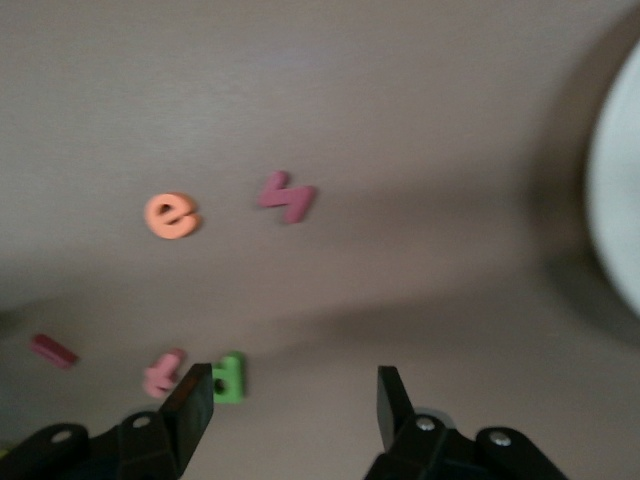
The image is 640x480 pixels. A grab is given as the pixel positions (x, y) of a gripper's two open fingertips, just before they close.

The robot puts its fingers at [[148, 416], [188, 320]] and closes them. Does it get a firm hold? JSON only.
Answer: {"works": true}

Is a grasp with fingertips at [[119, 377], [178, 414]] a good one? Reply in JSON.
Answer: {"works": false, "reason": "slips"}

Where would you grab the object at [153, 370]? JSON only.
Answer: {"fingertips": [[135, 400], [199, 336]]}

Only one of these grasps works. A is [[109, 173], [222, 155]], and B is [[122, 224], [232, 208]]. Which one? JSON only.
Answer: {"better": "B", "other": "misses"}

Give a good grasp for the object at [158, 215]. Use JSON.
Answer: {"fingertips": [[159, 174], [191, 252]]}

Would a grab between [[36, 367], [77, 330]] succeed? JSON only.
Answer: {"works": true}

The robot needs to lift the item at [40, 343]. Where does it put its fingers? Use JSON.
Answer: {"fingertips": [[42, 365], [70, 334]]}

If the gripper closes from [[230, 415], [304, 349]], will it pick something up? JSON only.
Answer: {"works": false, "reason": "slips"}

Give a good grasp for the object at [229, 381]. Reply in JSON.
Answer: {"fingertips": [[201, 371], [261, 376]]}

